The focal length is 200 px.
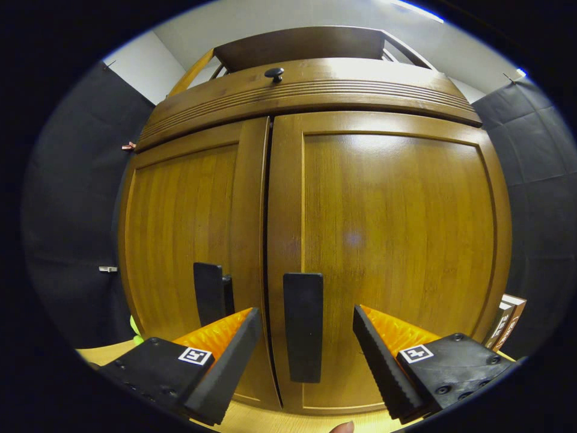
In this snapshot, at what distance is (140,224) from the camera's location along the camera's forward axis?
23.4 centimetres

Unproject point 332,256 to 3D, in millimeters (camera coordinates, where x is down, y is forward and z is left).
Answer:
(40, 165, -39)

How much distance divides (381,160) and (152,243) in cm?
30.9

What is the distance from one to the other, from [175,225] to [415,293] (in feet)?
0.92

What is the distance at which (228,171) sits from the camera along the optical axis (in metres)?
0.20

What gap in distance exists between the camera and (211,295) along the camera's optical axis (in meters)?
0.15

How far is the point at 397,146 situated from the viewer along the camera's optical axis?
16.0cm

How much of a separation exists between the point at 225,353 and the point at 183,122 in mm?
329

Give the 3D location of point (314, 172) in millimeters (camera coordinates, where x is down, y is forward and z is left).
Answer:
(-47, 179, -25)

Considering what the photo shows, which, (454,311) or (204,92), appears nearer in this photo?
(454,311)

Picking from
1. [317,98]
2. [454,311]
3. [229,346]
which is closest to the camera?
[229,346]

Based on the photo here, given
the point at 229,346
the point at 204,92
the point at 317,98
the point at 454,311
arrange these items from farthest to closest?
the point at 204,92 → the point at 317,98 → the point at 454,311 → the point at 229,346

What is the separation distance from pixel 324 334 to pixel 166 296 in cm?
21.5

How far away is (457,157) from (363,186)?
4.83 inches

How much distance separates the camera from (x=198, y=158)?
219 millimetres

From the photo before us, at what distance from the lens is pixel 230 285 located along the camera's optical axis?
18.1 cm

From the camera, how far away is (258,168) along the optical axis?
0.637ft

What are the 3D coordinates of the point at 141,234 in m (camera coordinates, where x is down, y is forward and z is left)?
(0.028, 0.232, 0.226)

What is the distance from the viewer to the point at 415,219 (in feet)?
0.49

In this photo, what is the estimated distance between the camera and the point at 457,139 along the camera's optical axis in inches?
5.51

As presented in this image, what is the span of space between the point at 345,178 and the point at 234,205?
0.12 metres

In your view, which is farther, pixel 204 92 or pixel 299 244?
pixel 204 92

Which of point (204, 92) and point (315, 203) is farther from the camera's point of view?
point (204, 92)
